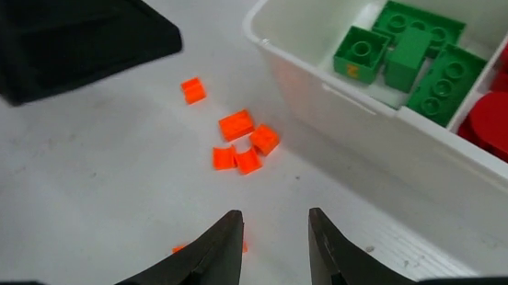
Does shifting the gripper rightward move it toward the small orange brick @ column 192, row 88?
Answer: no
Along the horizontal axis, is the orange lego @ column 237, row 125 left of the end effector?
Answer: yes
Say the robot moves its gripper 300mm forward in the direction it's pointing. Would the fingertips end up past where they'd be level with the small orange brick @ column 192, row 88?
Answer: yes
